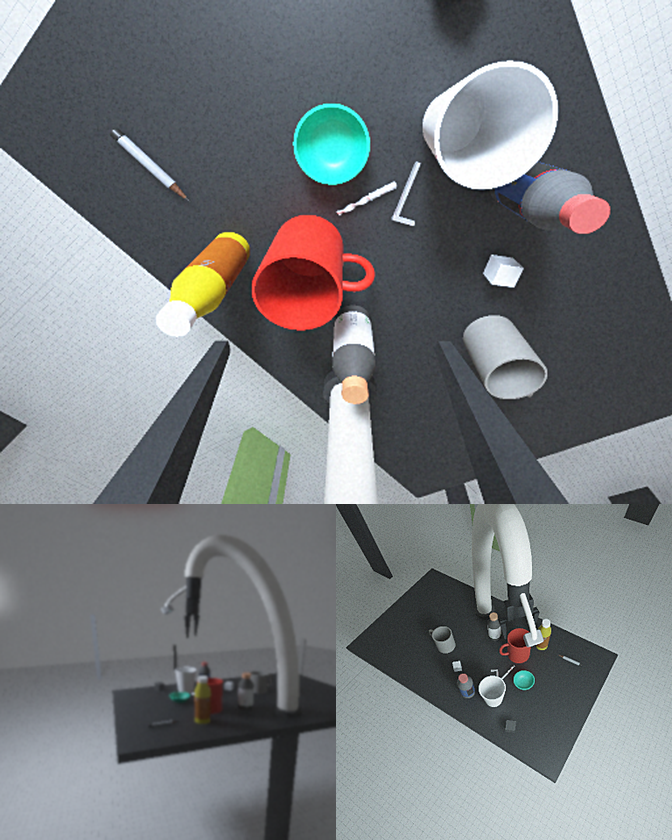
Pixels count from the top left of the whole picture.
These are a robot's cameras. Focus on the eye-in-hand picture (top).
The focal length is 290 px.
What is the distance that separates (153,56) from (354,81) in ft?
0.684

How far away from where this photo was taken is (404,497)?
1.945 meters

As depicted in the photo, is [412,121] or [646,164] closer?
[412,121]

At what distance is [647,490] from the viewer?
178.2 cm

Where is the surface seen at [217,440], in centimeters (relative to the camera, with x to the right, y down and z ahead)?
(-69.6, 110.4, 172.0)

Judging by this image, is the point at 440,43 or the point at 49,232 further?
the point at 49,232

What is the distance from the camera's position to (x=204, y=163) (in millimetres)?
347

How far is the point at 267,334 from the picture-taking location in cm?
46.4

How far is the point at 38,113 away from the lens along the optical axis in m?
0.328

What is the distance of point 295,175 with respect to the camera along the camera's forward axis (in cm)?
35.0

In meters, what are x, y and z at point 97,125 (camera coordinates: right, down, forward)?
(-0.269, -0.143, 0.331)

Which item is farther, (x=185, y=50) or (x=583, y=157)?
(x=583, y=157)

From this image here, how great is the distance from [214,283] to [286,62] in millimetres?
237

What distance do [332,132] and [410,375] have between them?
40.3 centimetres

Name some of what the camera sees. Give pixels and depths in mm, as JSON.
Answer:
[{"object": "hex key", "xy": [404, 197], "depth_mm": 351}, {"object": "bowl", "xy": [331, 144], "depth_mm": 329}, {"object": "cup", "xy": [492, 123], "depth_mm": 295}, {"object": "bottle", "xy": [204, 283], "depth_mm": 289}, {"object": "mug", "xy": [304, 281], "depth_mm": 394}]

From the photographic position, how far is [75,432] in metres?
1.728

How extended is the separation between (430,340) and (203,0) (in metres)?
0.500

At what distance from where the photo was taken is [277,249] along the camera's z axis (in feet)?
0.960
